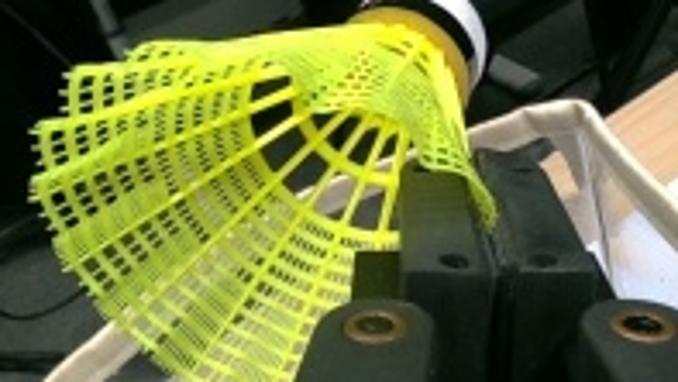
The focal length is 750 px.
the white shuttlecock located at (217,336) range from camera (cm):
white shuttlecock not visible
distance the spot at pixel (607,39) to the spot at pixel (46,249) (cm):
131
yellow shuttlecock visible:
Y
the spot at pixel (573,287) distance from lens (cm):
8
